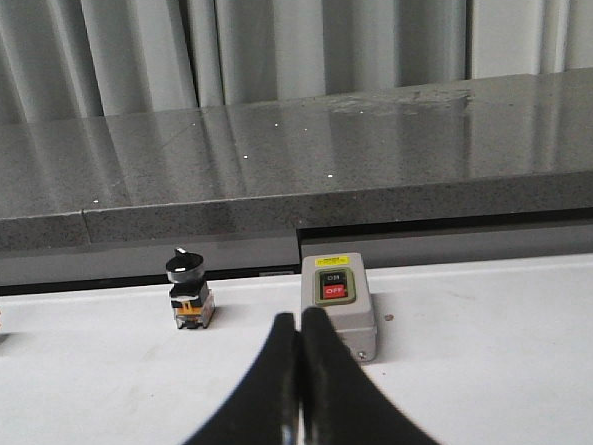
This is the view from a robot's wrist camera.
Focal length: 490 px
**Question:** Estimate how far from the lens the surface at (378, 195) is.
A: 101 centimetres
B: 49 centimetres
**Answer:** B: 49 centimetres

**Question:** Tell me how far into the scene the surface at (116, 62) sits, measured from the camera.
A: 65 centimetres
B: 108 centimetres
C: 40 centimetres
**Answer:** B: 108 centimetres

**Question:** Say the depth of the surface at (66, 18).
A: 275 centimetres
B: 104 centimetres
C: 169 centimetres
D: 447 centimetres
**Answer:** B: 104 centimetres

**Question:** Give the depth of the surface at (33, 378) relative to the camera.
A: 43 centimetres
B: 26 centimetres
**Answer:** A: 43 centimetres

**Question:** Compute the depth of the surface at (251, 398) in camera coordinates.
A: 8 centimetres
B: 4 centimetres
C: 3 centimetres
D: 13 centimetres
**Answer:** A: 8 centimetres

